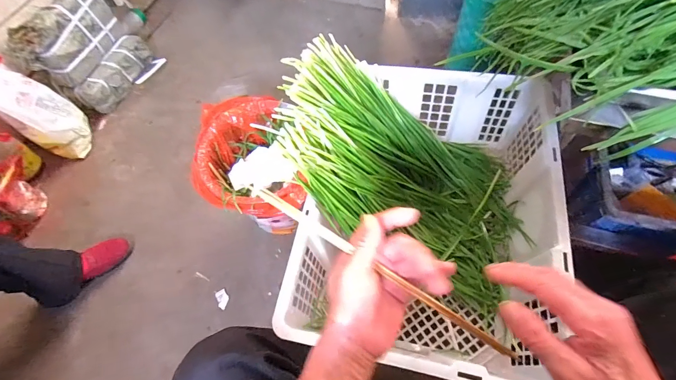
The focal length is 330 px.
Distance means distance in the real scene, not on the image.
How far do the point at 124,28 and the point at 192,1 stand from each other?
27.6cm

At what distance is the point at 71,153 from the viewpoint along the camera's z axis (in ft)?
3.383

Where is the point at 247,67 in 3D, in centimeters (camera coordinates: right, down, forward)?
(-32.2, -43.4, 118.5)

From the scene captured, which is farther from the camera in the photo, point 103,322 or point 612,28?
point 103,322

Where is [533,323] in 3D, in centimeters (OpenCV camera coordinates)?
(14.7, 10.0, 25.0)

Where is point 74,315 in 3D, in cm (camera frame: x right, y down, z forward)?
(-61.6, 29.3, 78.1)

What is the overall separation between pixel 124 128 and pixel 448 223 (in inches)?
42.33

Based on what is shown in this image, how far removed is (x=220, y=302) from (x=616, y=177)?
1.002 m

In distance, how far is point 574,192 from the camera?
0.696 meters

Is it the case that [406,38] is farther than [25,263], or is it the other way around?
[406,38]

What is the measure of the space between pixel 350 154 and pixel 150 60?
3.532ft

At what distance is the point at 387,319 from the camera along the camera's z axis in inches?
11.78

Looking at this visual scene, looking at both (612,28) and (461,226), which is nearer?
(612,28)

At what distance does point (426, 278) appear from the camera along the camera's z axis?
29.2 cm

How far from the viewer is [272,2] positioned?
1381mm

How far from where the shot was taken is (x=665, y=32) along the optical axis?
1.137 ft

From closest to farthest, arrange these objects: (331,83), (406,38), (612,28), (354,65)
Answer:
(612,28)
(331,83)
(354,65)
(406,38)

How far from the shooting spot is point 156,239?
0.898m

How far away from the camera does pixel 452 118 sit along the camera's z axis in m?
0.637

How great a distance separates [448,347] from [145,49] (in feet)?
4.368

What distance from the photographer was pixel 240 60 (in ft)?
3.922

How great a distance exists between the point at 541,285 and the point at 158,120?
1161 millimetres

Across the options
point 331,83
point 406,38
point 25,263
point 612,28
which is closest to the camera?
point 612,28
